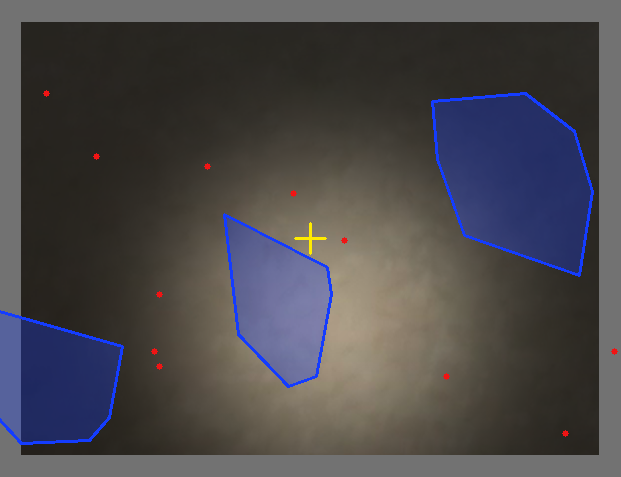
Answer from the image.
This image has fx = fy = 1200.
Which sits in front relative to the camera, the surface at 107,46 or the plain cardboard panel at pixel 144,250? the plain cardboard panel at pixel 144,250
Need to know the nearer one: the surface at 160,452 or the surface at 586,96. the surface at 160,452
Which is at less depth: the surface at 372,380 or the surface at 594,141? the surface at 372,380
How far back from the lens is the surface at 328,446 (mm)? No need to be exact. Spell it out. one hundred seventy millimetres
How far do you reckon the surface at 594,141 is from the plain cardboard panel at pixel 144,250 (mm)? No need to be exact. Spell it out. eighty-six millimetres
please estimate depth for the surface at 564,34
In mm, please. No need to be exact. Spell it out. two hundred fifty-one millimetres
